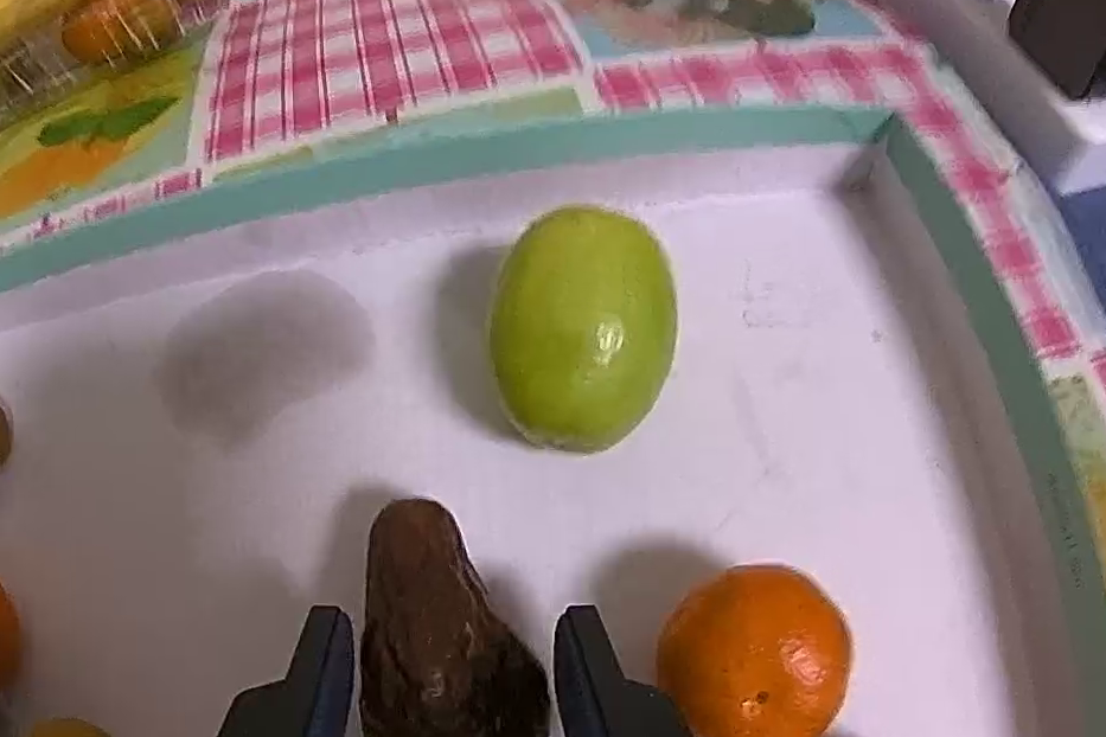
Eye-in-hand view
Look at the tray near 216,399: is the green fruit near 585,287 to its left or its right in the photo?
right
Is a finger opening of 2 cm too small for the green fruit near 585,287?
yes
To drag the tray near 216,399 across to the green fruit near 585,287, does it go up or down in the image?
up
